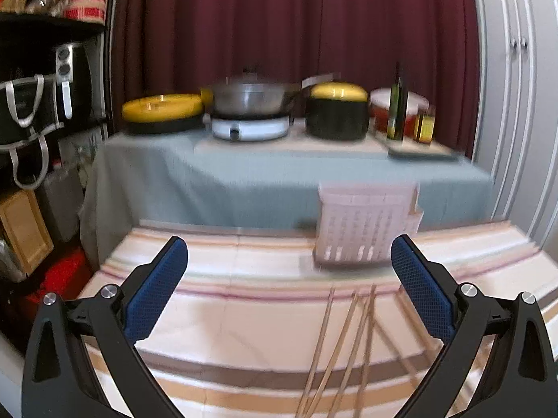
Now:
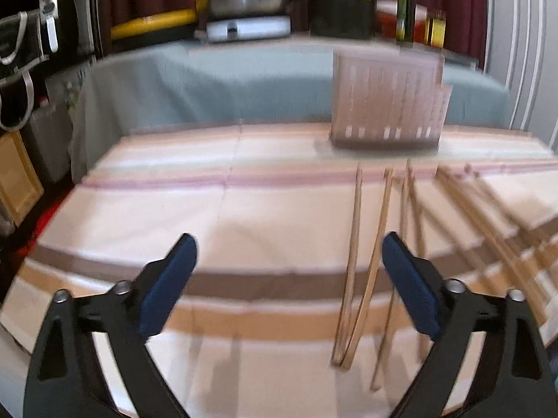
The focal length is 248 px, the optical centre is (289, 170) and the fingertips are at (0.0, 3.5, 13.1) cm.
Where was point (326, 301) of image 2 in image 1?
[293, 390]
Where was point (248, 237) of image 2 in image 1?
[242, 342]
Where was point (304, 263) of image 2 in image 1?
[280, 365]
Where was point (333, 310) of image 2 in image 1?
[297, 396]
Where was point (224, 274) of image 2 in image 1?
[224, 367]
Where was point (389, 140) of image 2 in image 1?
[362, 261]
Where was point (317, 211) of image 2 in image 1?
[293, 326]
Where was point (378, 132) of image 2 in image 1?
[352, 255]
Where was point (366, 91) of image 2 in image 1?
[344, 221]
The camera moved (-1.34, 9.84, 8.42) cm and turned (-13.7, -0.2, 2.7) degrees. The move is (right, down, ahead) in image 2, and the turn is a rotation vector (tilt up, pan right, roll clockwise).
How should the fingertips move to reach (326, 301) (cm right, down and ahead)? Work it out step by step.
In image 1: (293, 390)
Lens distortion: large, but it mostly cancels out here
Without the rotation = (293, 390) rotated by (13.7, 0.2, -2.7) degrees = (301, 301)
Parallax in x = 301 − 326 = -25 px
Pixels from centre = 301 − 289 = 12 px
Depth = (focal length × move right − pixels from centre × move ahead) / parallax = (248 × (-1.34) − 12 × 8.42) / (-25) = (-332.32 − 101.04) / (-25) = -433.36 / (-25) = 17.3 cm
Right of the camera ≈ 2.9 cm
Down from the camera ≈ 10.3 cm
Offset = (right, down, depth) − fingertips = (2.9, 10.3, 17.3) − (0.0, 3.5, 13.1) = (2.9, 6.8, 4.2) cm
Between the fingers? no
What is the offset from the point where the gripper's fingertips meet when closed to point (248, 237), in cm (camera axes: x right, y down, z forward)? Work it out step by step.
In image 1: (242, 342)
Lens distortion: too large to triangulate
Estimated depth ≈ 22.7 cm
Right of the camera ≈ -3.9 cm
Down from the camera ≈ 6.4 cm
Offset = (right, down, depth) − fingertips = (-3.9, 6.4, 22.7) − (0.0, 3.5, 13.1) = (-3.9, 2.9, 9.6) cm
Between the fingers? no
